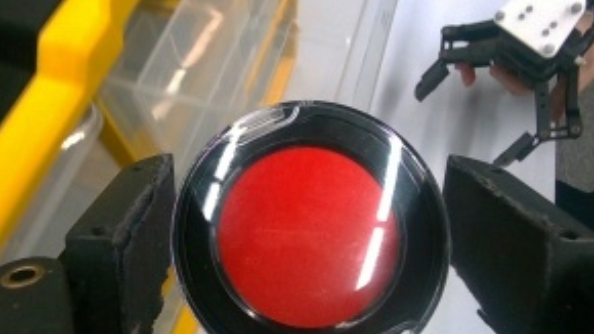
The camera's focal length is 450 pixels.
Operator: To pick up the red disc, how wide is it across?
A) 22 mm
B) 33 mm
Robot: B
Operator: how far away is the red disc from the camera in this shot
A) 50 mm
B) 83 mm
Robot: B
